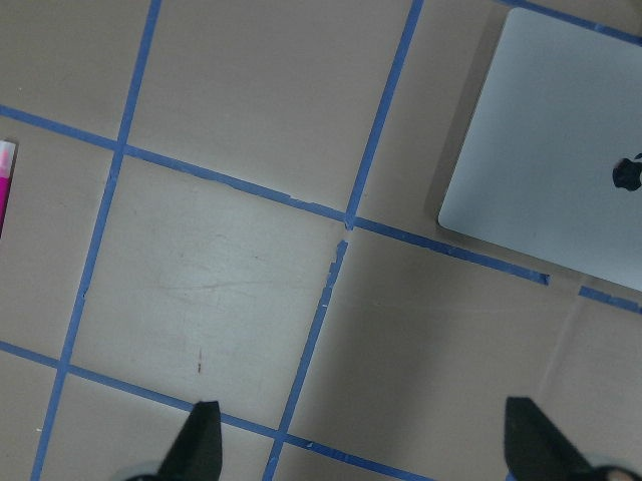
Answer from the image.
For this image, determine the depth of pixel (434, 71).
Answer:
442 millimeters.
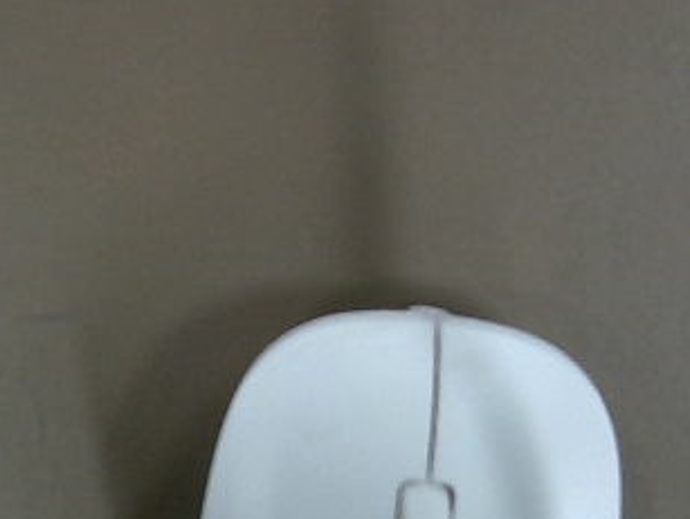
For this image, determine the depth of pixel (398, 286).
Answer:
146 millimeters.
